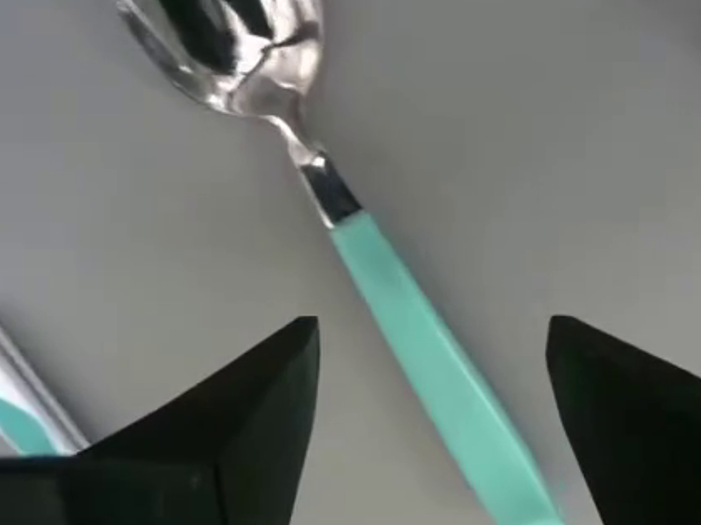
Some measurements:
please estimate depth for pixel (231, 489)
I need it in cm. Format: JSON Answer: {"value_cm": 6.2}
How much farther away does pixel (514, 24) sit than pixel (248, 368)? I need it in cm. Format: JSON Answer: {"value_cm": 3.4}
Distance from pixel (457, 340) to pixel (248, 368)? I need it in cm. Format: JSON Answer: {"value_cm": 7.7}
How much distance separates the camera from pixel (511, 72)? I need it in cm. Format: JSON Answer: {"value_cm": 12.0}
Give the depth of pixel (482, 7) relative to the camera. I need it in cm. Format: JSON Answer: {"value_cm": 11.5}
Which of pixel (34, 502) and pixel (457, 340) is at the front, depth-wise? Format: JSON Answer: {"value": "pixel (34, 502)"}
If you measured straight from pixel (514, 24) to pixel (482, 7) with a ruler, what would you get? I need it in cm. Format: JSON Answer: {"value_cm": 0.8}
